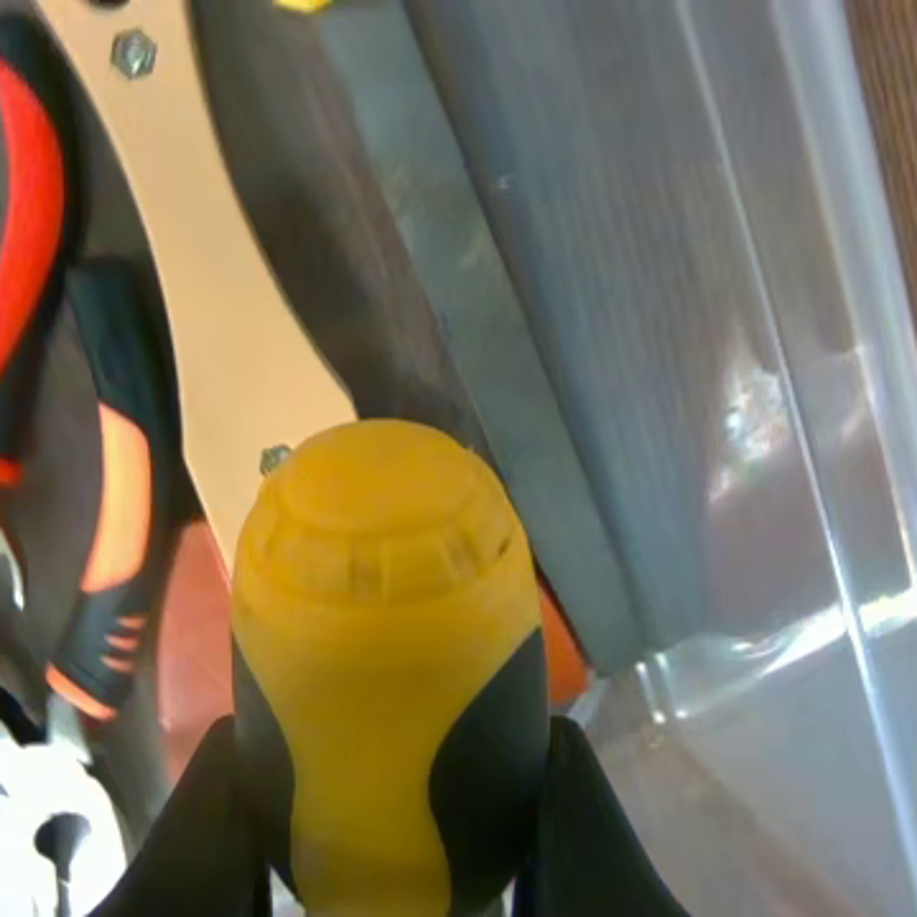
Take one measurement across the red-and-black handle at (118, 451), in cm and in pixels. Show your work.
True span ≈ 9.2 cm
Edge pixels: (104, 717), (128, 264)
Span in the image = √((128 - 104)² + (717 - 264)²) = 454 px
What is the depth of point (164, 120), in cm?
14.3
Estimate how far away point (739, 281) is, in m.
0.186
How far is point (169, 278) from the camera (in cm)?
15.0
